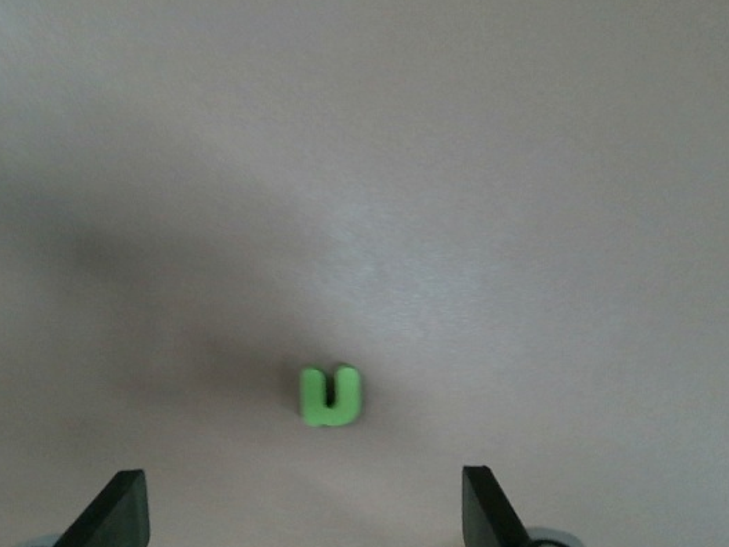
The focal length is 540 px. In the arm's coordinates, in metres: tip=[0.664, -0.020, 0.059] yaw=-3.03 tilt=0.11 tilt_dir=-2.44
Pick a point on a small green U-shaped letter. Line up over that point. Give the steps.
Small green U-shaped letter: at (318, 412)
Where the gripper would land: (301, 417)
Gap right in the picture: about 0.006 m
Gap up in the picture: about 0.002 m
Picture right, in the arm's axes = (cos(yaw), sin(yaw)) = (cos(-3.03), sin(-3.03)) = (-0.994, -0.111)
Picture up, in the arm's axes = (-sin(yaw), cos(yaw)) = (0.111, -0.994)
Move = gap right * picture right + gap up * picture up = 0.006 * (-0.994, -0.111) + 0.002 * (0.111, -0.994) = (-0.006, -0.003) m
New position = tip + move = (0.664, -0.020) + (-0.006, -0.003) = (0.658, -0.023) m
Distance to move = sqrt((-0.006)^2 + (-0.003)^2) = 0.007 m
Lined up to begin with (within 0.02 m)? 0.007 < 0.02, so yes
